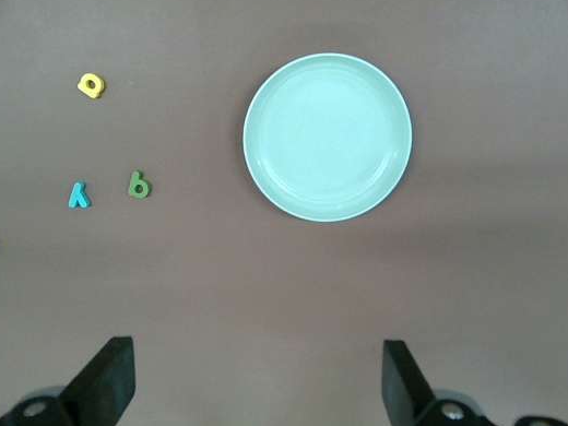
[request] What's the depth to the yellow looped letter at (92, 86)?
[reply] around 0.501 meters
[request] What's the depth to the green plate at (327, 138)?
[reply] around 0.514 meters
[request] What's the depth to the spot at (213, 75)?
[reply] around 0.497 meters
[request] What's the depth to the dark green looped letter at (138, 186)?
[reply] around 0.539 meters
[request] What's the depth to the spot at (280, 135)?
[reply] around 0.512 meters
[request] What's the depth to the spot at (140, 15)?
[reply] around 0.478 meters
